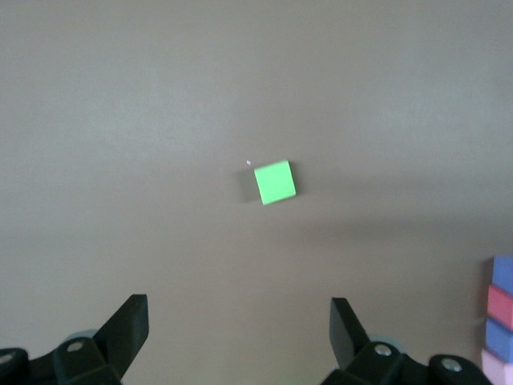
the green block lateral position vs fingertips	right by 3.7 cm
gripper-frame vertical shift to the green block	up by 5.3 cm
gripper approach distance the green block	36.9 cm
